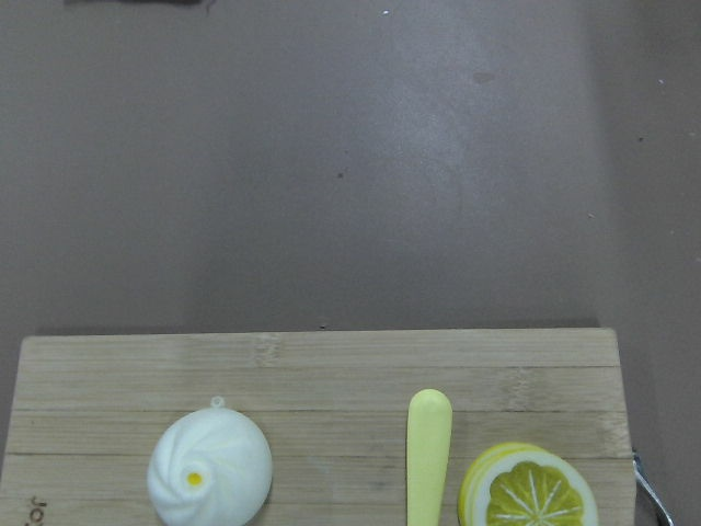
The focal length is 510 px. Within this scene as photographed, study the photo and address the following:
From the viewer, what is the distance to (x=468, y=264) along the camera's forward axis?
0.978 ft

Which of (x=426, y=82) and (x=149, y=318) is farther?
(x=426, y=82)

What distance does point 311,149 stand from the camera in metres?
0.325

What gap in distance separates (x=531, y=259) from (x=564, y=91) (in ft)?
0.374

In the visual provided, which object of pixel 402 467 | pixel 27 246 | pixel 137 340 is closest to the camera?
pixel 402 467

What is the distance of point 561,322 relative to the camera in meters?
0.285

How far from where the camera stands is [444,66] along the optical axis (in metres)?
0.333

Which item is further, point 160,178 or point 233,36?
point 233,36

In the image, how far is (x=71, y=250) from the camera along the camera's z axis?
12.62 inches

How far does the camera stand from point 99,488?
266 millimetres

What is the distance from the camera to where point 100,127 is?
342 mm

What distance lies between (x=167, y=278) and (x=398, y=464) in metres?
0.173

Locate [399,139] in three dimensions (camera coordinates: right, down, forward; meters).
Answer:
(0.030, -0.077, 0.322)

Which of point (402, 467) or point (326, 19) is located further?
point (326, 19)

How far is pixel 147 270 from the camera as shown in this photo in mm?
313

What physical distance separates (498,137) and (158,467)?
265mm

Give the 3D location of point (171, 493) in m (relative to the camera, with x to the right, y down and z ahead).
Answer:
(-0.082, 0.106, 0.230)

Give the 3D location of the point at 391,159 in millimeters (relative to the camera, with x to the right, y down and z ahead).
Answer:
(25, -64, 320)

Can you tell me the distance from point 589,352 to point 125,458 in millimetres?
251

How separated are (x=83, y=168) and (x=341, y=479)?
0.256 metres

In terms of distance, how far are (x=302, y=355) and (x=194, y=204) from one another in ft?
0.405

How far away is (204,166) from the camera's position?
32.8 cm

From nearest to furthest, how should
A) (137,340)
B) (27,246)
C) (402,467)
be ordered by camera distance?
(402,467)
(137,340)
(27,246)
